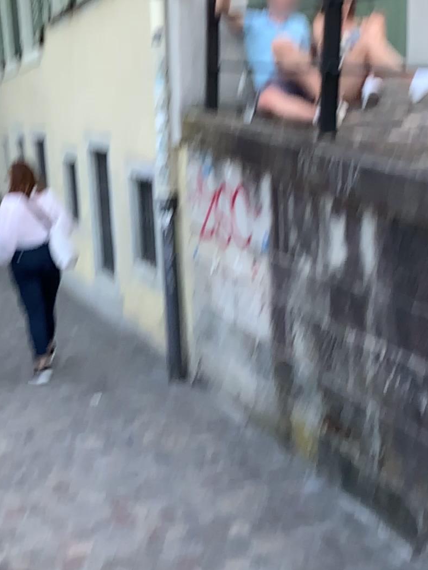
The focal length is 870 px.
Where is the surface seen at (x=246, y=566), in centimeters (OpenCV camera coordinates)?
(13, 111, 343)

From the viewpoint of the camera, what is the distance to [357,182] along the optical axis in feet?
11.1

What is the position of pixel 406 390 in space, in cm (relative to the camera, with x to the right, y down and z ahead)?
(74, 41, 331)

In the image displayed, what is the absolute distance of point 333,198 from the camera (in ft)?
12.0

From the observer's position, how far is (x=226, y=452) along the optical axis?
4.77 meters

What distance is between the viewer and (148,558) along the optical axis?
3566mm

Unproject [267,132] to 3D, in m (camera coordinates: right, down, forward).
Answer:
(0.27, -0.76, 4.32)

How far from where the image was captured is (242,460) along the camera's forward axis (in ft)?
15.2

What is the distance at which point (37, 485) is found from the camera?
447cm

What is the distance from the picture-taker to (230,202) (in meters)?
4.97

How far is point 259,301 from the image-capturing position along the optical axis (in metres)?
4.71

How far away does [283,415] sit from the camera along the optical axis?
14.8 ft
